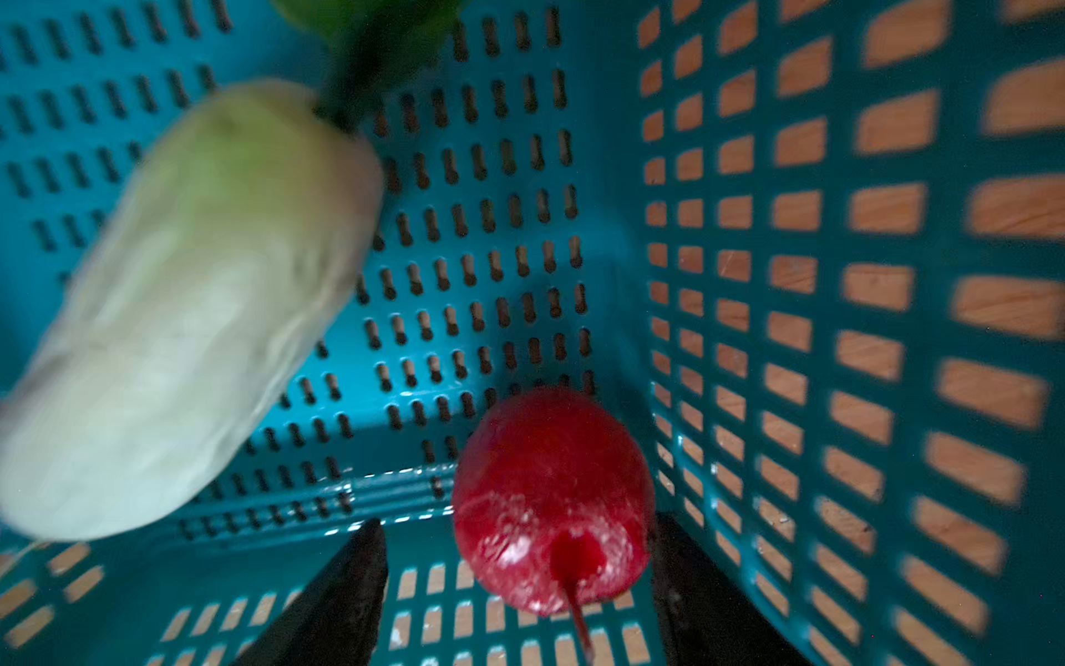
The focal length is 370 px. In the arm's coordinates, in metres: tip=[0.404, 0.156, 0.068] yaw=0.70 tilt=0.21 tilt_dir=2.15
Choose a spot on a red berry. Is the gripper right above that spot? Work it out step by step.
Red berry: pixel (548, 490)
Spot straight below the gripper: (515, 532)
Offset right in the image ≈ 0.008 m
Offset up in the image ≈ 0.010 m
Image right, in the arm's axes = (cos(yaw), sin(yaw)) = (cos(0.70), sin(0.70)) = (0.765, 0.644)
Image up, in the arm's axes = (-sin(yaw), cos(yaw)) = (-0.644, 0.765)
Move = offset right × image right + offset up × image up = 0.008 × (0.765, 0.644) + 0.010 × (-0.644, 0.765) = (0.000, 0.013) m
New position = tip + move = (0.404, 0.156) + (0.000, 0.013) = (0.404, 0.169) m
Length of the move = √(0.000² + 0.013²) = 0.013 m
Lined up (within 0.02 m)? 0.013 < 0.02, so yes
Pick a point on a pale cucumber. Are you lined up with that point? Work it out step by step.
Pale cucumber: pixel (172, 322)
Spot straight below the gripper: (515, 532)
Offset right in the image ≈ -0.072 m
Offset up in the image ≈ 0.053 m
Image right, in the arm's axes = (cos(yaw), sin(yaw)) = (cos(0.70), sin(0.70)) = (0.765, 0.644)
Image up, in the arm's axes = (-sin(yaw), cos(yaw)) = (-0.644, 0.765)
Move = offset right × image right + offset up × image up = -0.072 × (0.765, 0.644) + 0.053 × (-0.644, 0.765) = (-0.089, -0.006) m
New position = tip + move = (0.404, 0.156) + (-0.089, -0.006) = (0.315, 0.150) m
Length of the move = √((-0.089)² + (-0.006)²) = 0.089 m
Lined up (within 0.02 m)? 0.089 ≥ 0.02, so no
